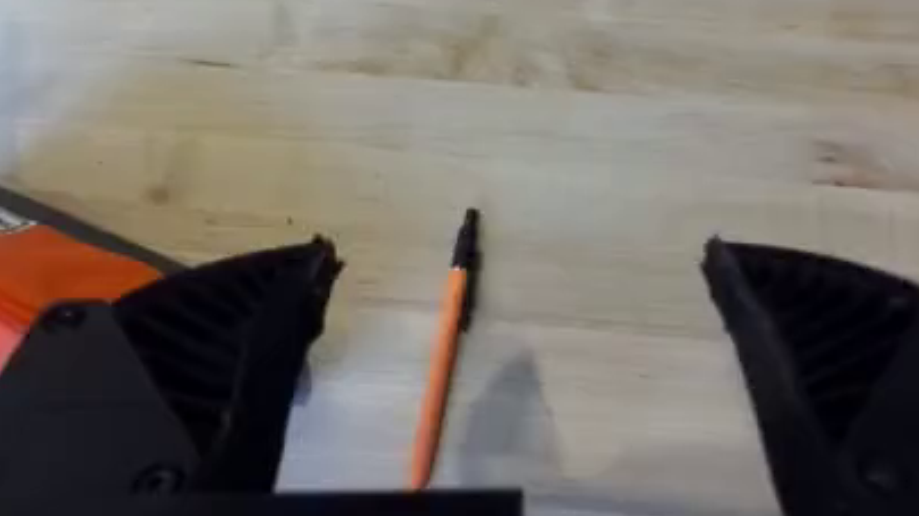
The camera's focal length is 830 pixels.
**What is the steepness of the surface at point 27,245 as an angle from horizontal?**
about 57°

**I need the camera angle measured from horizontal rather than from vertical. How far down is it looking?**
about 75°

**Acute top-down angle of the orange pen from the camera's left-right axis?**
about 79°

